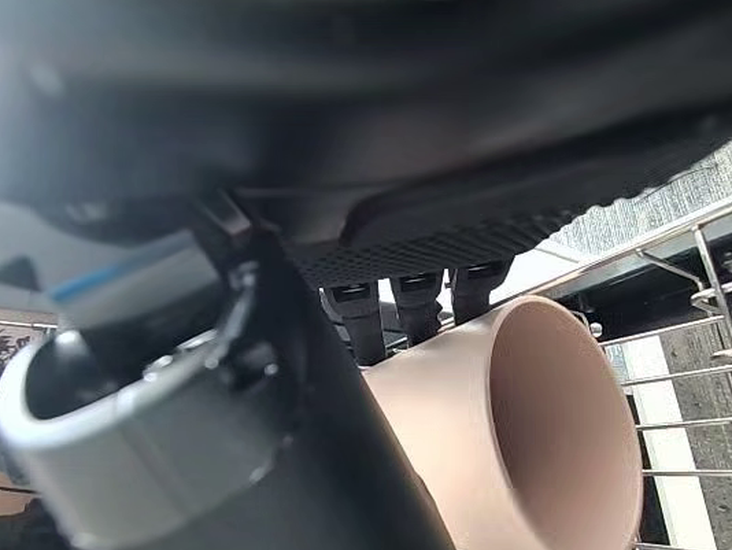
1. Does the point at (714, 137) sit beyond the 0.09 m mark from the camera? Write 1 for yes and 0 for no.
0
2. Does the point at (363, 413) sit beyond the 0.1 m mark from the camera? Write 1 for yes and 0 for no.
0
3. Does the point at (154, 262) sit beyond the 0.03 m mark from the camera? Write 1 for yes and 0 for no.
1
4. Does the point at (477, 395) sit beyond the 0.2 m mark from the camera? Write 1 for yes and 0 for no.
0
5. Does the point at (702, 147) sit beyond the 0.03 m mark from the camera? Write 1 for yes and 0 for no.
1
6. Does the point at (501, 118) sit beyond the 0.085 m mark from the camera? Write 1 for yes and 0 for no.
0
